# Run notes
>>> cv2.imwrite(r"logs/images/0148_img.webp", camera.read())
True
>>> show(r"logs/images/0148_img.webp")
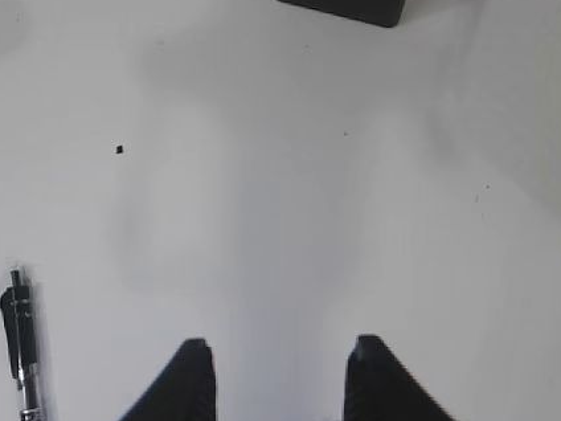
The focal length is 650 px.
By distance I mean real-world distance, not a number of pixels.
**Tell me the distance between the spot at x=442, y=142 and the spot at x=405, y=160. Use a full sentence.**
Between the spot at x=442, y=142 and the spot at x=405, y=160, the distance is 1 inch.

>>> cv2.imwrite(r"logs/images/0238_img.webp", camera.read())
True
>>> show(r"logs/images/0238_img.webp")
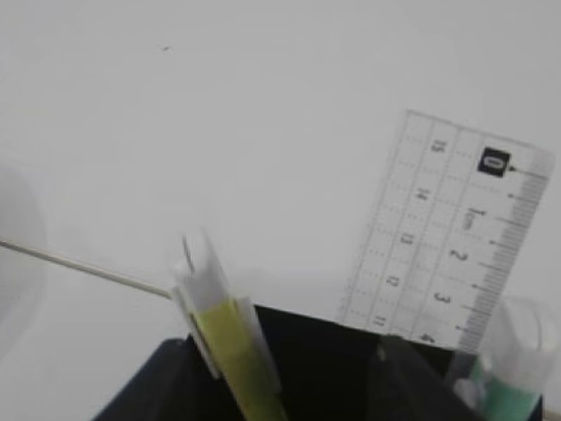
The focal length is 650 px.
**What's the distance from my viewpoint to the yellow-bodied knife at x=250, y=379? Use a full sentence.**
The yellow-bodied knife at x=250, y=379 sits 6 inches from the camera.

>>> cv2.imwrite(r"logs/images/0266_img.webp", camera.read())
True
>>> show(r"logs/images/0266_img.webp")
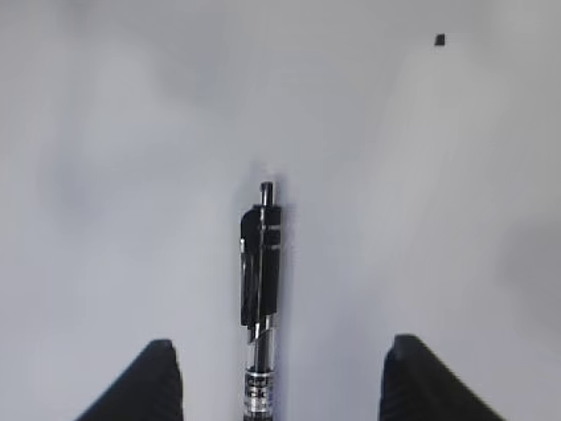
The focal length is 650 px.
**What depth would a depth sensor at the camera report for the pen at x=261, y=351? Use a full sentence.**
The image puts the pen at x=261, y=351 at a depth of 10 inches.

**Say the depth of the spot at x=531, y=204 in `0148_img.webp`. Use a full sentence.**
The camera's distance to the spot at x=531, y=204 in `0148_img.webp` comes out to 14 inches.

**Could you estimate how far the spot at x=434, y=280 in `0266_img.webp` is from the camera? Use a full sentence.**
Judging by eye, the spot at x=434, y=280 in `0266_img.webp` is 10 inches from the camera.

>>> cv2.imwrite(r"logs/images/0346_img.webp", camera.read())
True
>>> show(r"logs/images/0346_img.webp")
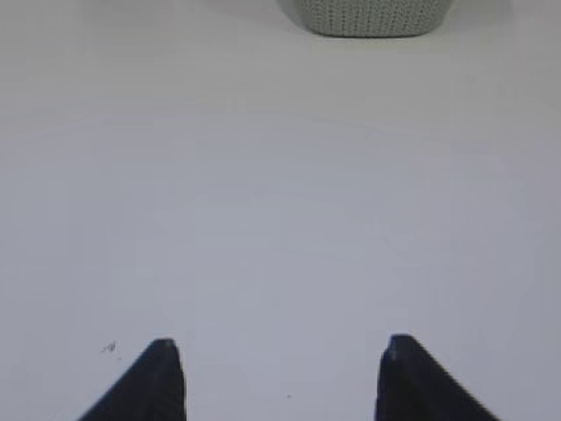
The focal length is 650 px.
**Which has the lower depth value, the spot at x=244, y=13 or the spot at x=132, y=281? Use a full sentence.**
Of the spot at x=132, y=281 and the spot at x=244, y=13, the one nearer the lens is the spot at x=132, y=281.

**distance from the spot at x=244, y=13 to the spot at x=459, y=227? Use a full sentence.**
The spot at x=244, y=13 and the spot at x=459, y=227 sit about 11 inches from each other.

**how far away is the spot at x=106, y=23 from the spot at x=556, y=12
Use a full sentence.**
The 3D distance between the spot at x=556, y=12 and the spot at x=106, y=23 comes to 15 inches.

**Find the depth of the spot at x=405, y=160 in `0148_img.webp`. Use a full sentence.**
Looking through the camera, the spot at x=405, y=160 in `0148_img.webp` is about 14 inches away.

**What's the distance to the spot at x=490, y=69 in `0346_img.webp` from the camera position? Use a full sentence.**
The depth of the spot at x=490, y=69 in `0346_img.webp` is 20 inches.

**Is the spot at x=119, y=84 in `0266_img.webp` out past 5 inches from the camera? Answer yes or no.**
yes

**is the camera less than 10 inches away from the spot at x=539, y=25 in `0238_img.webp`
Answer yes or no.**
no

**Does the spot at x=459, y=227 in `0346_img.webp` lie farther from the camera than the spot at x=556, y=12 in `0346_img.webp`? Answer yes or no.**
no

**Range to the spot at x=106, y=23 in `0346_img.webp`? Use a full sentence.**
The depth of the spot at x=106, y=23 in `0346_img.webp` is 22 inches.

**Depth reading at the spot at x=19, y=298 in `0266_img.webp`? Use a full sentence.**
The z-distance from the camera to the spot at x=19, y=298 in `0266_img.webp` is 10 inches.

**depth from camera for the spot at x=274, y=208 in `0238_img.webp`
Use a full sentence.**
Judging by eye, the spot at x=274, y=208 in `0238_img.webp` is 12 inches from the camera.

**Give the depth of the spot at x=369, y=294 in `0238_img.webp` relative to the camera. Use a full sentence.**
The distance between the lens and the spot at x=369, y=294 in `0238_img.webp` is 5 inches.

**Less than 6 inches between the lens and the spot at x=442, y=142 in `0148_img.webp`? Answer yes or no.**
no

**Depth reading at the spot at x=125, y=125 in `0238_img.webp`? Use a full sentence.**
The range from the camera to the spot at x=125, y=125 in `0238_img.webp` is 14 inches.

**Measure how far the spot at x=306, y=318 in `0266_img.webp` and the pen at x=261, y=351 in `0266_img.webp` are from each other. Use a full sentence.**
The real-world distance between the spot at x=306, y=318 in `0266_img.webp` and the pen at x=261, y=351 in `0266_img.webp` is approximately 1 inch.

